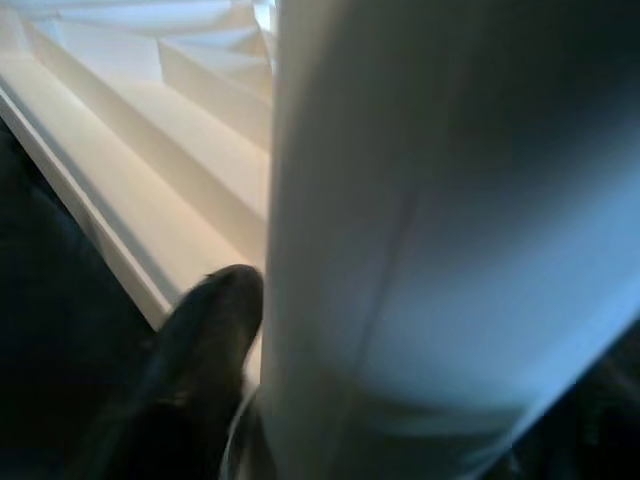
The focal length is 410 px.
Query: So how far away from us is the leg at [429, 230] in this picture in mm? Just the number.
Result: 50
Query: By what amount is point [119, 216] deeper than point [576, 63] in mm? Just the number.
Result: 122
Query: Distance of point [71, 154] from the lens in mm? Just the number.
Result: 191
